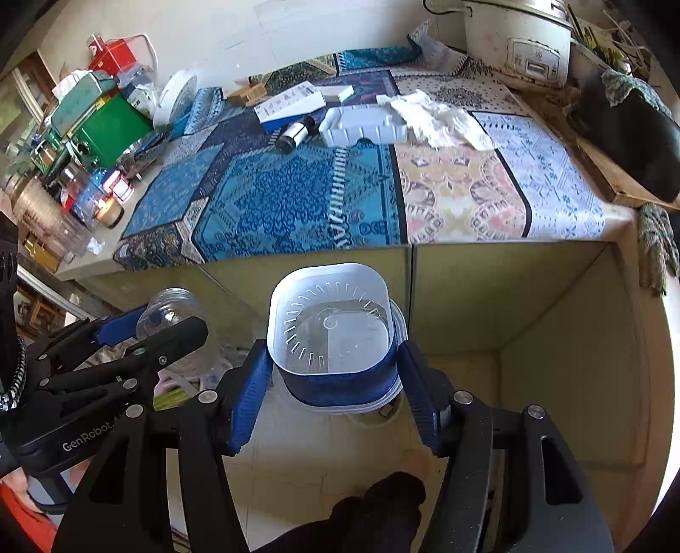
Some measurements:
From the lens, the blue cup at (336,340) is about 4.0 in away.
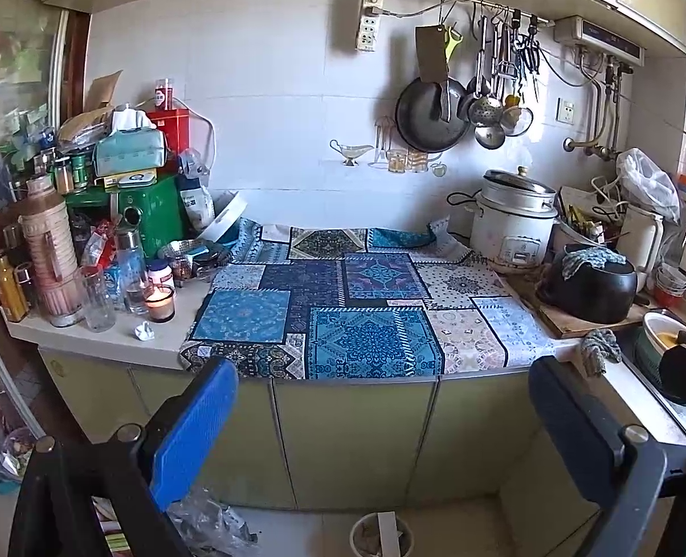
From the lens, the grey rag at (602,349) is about 23.1 in away.
